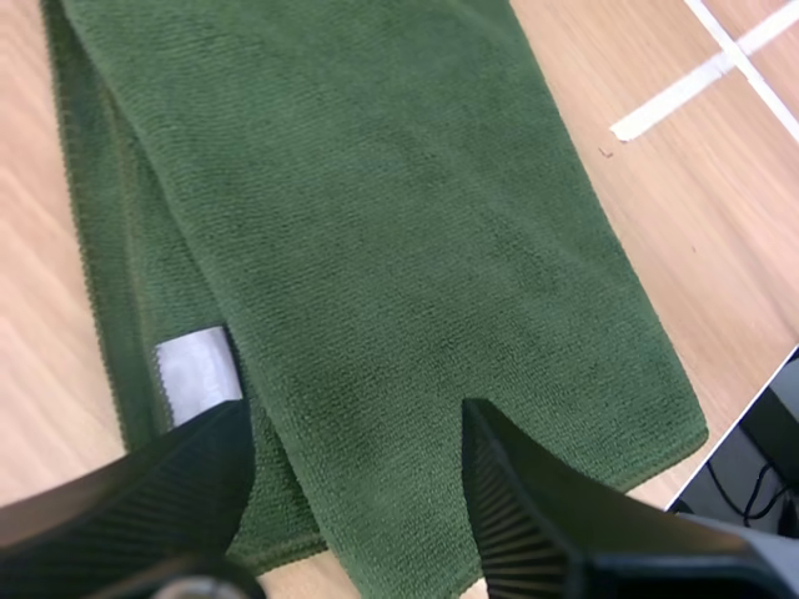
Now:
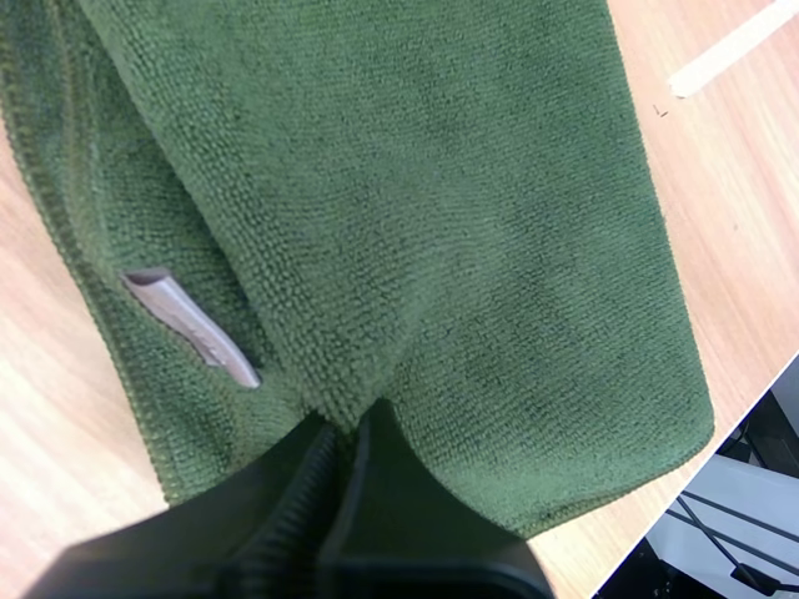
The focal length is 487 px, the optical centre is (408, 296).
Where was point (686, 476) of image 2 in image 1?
[673, 490]
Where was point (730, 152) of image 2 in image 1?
[679, 186]
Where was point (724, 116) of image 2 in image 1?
[668, 156]
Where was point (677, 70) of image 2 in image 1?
[617, 120]
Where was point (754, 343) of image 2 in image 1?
[730, 358]
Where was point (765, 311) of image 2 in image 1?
[738, 327]
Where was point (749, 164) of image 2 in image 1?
[699, 195]
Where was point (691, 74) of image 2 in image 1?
[631, 123]
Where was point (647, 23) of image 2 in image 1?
[585, 85]
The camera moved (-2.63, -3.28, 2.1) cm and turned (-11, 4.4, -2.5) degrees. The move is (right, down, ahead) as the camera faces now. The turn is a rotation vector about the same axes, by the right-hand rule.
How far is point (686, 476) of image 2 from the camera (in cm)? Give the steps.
In image 1: (673, 490)
Lens distortion: small
Without the rotation = (673, 490) rotated by (11, -4.4, 2.5) degrees = (608, 393)
Shift in y = 393 - 476 = -83 px
Pixels from centre = 393 - 296 = 97 px
Depth = (focal length × move down - pixels from centre × move ahead) / shift = (487 × (-3.28) - 97 × 2.1) / (-83) = (-1597.36 - 203.7) / (-83) = -1801.06 / (-83) = 21.7 cm
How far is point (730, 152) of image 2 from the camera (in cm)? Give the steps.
In image 1: (679, 186)
Lens distortion: small
Without the rotation = (679, 186) rotated by (11, -4.4, 2.5) degrees = (653, 100)
Shift in x = 653 - 730 = -77 px
Pixels from centre = 653 - 408 = 245 px
Depth = (focal length × move right - pixels from centre × move ahead) / shift = (487 × (-2.63) - 245 × 2.1) / (-77) = (-1280.81 - 514.5) / (-77) = -1795.31 / (-77) = 23.3 cm
